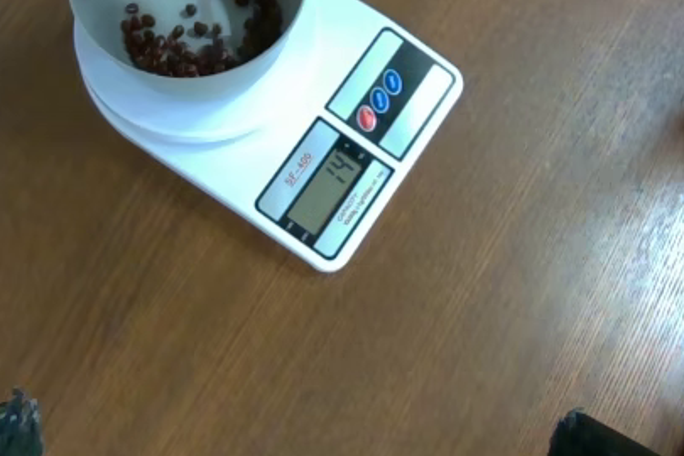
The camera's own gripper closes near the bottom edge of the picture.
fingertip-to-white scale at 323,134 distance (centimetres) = 24.8
